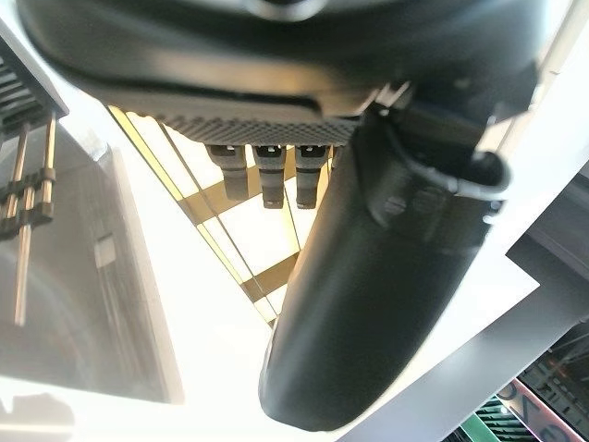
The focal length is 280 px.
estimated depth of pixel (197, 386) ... 11.5 inches
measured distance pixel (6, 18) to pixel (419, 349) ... 21.2 inches
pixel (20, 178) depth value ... 12.0 inches
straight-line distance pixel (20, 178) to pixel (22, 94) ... 5.5 inches
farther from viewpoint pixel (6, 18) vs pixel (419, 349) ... Pixel (6, 18)
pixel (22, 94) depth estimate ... 14.5 inches
